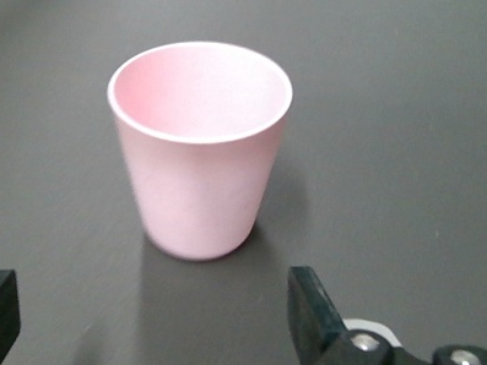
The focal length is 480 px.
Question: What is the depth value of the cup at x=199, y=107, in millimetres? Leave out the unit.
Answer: 238

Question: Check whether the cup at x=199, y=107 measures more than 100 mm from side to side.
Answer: Nope

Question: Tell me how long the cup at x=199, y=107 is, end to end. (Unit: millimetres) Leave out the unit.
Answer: 98

